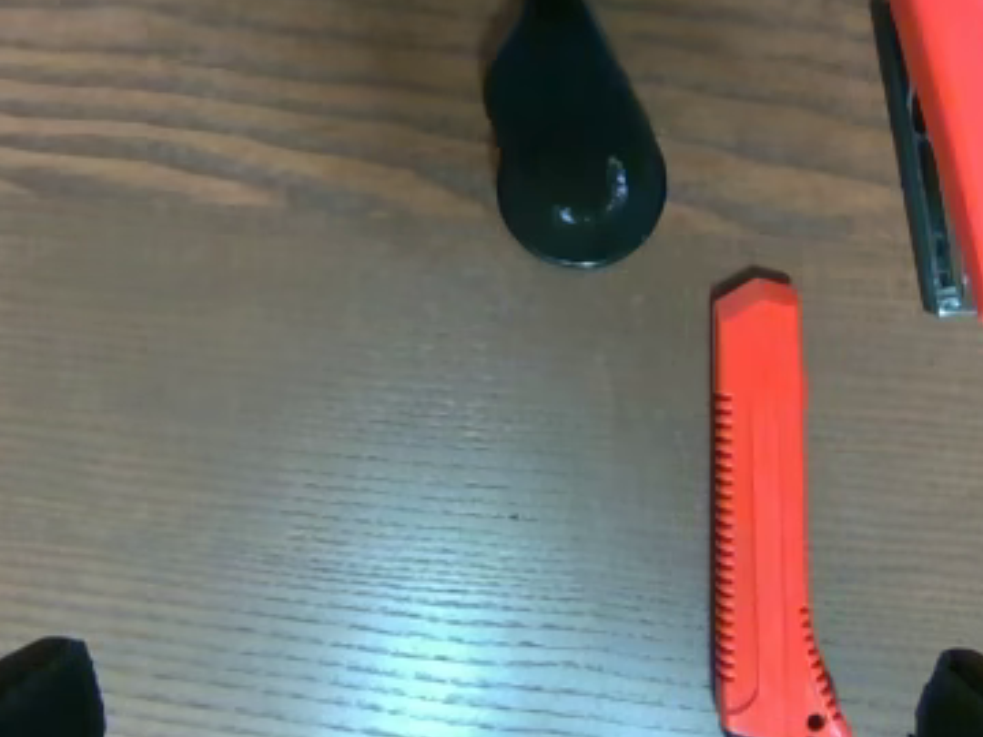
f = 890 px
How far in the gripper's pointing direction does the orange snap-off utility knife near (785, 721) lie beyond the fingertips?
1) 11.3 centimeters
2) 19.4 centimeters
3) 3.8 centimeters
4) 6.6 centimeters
1
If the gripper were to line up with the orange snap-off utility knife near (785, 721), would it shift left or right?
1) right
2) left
1
